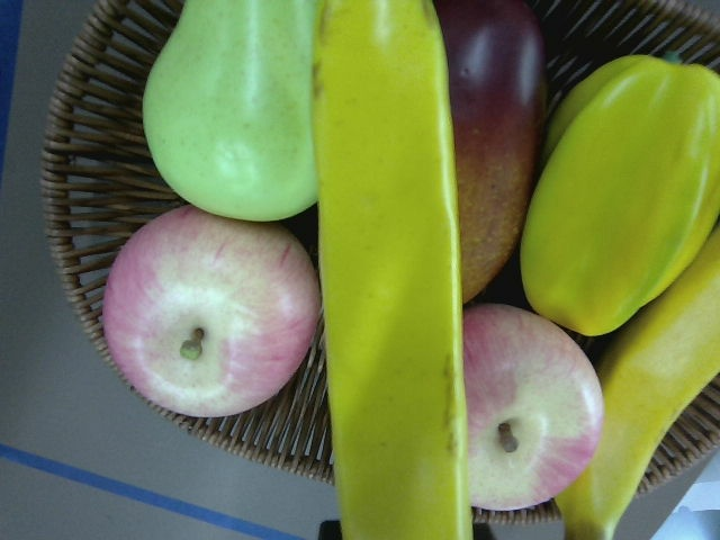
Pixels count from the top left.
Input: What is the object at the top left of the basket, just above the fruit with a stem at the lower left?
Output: A light green pear
Input: What's the camera depth reading for the surface at [122, 23], in centimeters?
Output: 20 cm.
Input: Which one is more distant from the lens: the surface at [10, 303] or the round woven wicker basket @ [73, 181]?
Output: The surface at [10, 303].
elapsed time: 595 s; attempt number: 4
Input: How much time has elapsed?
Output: 595 seconds
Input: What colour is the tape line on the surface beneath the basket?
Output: The tape line is blue.
Input: Distance from camera to the surface at [667, 502] minus distance to the surface at [469, 334]: what is it, in centimeters?
Output: 10 cm.
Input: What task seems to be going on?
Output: Picking or placing fruit at a basket
